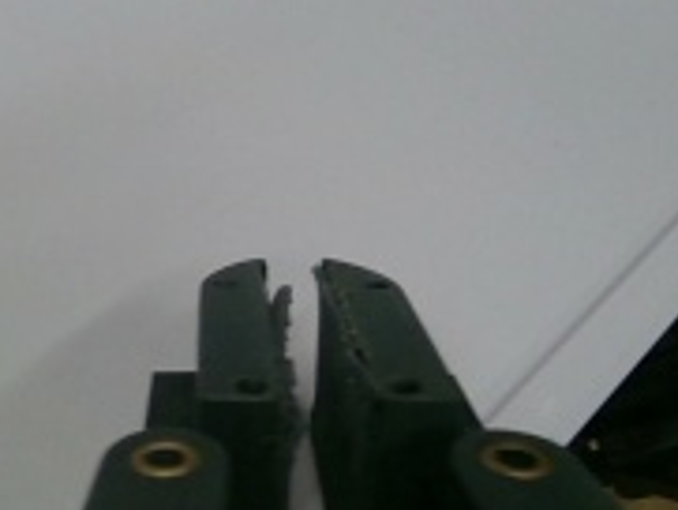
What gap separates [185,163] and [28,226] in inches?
1.15

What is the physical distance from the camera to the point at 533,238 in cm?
14.1

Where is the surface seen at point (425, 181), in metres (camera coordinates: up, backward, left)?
(0.012, -0.144, -0.014)

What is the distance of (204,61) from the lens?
0.151 metres

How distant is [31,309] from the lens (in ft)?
0.323

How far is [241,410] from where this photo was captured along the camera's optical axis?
7.2cm

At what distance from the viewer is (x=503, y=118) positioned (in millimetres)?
157

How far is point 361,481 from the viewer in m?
0.076

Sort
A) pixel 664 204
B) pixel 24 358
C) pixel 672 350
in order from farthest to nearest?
pixel 672 350, pixel 664 204, pixel 24 358

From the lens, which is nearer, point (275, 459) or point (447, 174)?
point (275, 459)

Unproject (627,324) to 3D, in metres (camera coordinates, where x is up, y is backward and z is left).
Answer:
(-0.011, -0.130, -0.043)

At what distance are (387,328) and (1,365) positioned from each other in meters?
0.046

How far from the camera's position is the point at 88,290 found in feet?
0.331

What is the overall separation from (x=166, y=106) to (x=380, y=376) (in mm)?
82

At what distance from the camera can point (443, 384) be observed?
0.077m

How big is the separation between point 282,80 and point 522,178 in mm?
46

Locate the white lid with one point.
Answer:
(166, 76)

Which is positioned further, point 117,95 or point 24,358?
point 117,95
